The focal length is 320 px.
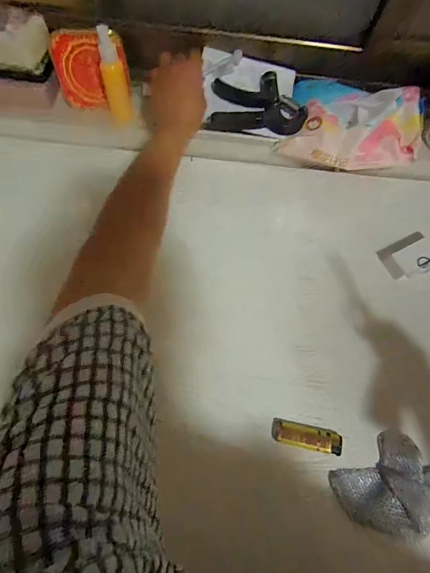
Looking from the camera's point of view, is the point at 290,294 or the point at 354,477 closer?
the point at 354,477

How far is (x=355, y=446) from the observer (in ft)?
1.313

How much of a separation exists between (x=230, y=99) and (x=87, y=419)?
0.469m

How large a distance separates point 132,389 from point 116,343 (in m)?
0.031

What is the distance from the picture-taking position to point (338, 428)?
0.410 m

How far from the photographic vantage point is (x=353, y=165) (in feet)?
1.643

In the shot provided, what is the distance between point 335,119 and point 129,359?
0.466 m

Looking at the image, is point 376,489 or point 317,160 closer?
point 376,489

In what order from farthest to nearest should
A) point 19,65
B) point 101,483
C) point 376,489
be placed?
point 19,65, point 376,489, point 101,483

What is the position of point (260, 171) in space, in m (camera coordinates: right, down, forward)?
(0.081, -0.205, 0.575)

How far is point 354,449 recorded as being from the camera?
0.397 metres

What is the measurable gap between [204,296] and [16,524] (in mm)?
361

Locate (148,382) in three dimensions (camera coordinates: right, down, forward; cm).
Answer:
(-4.8, 6.9, 23.3)

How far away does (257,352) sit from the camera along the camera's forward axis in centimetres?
45.2

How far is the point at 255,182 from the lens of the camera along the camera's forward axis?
1.888 feet

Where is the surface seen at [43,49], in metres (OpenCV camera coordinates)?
(-0.246, -0.341, 0.462)

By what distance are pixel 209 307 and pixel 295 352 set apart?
0.137 meters

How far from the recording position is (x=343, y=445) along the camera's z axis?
39.9cm

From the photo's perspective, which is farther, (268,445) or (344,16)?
(344,16)

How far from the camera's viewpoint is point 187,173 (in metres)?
0.534

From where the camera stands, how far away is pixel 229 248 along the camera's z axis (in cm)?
53.0

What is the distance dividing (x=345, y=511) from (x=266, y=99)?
554 millimetres

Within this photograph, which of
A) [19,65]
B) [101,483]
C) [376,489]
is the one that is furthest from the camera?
[19,65]
